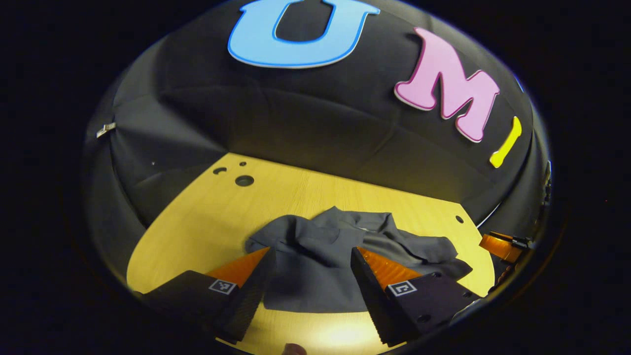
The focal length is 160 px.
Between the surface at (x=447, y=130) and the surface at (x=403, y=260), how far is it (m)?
0.380 meters

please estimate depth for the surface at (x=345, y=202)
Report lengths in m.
0.422 meters

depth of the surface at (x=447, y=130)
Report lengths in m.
0.288 meters

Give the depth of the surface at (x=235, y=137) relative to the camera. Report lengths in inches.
16.8 inches

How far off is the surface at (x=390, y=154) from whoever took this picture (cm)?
40.6 centimeters

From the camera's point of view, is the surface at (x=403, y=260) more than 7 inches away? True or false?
true

